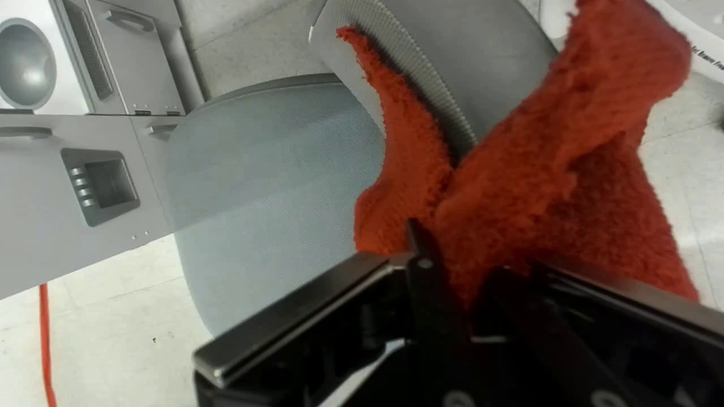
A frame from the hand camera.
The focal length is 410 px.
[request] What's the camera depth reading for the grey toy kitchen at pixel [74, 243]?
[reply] 62.1cm
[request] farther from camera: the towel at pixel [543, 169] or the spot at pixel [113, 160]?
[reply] The spot at pixel [113, 160]
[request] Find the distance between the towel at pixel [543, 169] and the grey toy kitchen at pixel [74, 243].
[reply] 69.6cm
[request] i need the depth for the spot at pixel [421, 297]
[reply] 10.0cm
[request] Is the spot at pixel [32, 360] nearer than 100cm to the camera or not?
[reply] No
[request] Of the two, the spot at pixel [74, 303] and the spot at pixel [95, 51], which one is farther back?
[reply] The spot at pixel [74, 303]
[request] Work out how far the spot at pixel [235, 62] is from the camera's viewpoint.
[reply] 109.8cm
